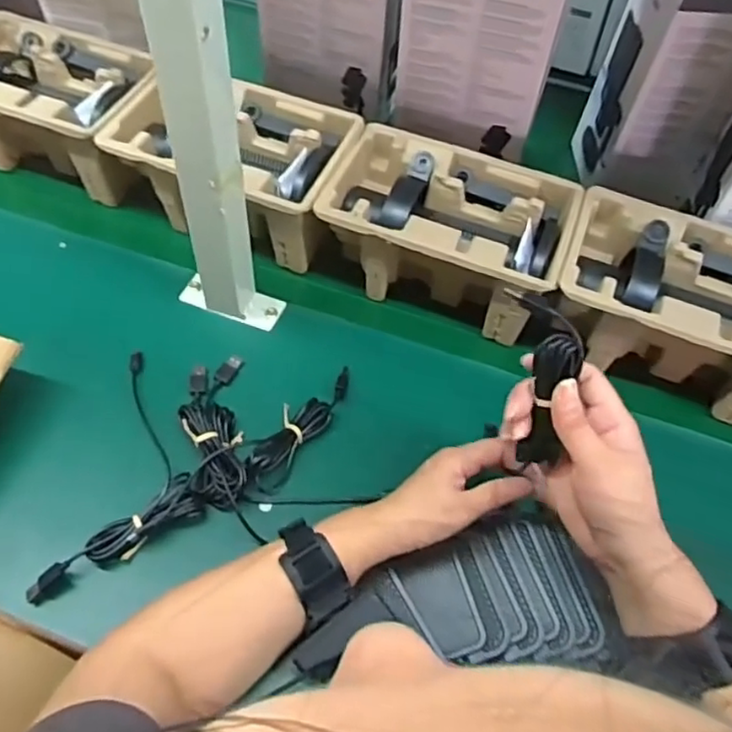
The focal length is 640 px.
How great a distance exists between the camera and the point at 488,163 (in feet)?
2.08

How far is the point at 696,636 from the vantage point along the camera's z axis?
380mm

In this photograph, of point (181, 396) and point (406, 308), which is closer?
point (181, 396)

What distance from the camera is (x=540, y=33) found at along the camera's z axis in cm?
60.1

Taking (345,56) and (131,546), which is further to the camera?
(345,56)

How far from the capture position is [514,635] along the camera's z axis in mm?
454

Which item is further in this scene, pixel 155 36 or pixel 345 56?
pixel 345 56

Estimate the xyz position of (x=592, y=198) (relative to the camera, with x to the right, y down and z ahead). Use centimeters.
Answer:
(21.3, -15.8, 60.6)

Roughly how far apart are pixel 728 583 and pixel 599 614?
14.66 inches

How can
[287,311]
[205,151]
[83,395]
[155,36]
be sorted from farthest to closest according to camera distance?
1. [287,311]
2. [83,395]
3. [205,151]
4. [155,36]

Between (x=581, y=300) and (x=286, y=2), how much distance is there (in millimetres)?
457

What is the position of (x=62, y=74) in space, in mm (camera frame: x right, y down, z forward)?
(-327, -314, 693)

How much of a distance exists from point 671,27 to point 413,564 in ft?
1.74

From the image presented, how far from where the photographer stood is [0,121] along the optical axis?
0.66 m

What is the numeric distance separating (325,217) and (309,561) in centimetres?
30.2

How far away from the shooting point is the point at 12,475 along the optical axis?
51.8 cm

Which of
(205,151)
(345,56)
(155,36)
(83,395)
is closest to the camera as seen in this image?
(155,36)

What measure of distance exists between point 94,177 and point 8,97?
0.10 metres

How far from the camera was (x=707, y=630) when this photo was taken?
14.94 inches

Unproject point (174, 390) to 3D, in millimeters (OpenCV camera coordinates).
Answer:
(-173, 22, 581)

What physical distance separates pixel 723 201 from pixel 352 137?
1.168 feet

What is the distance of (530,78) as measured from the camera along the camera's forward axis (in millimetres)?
636

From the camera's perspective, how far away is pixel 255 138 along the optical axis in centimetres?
66.9
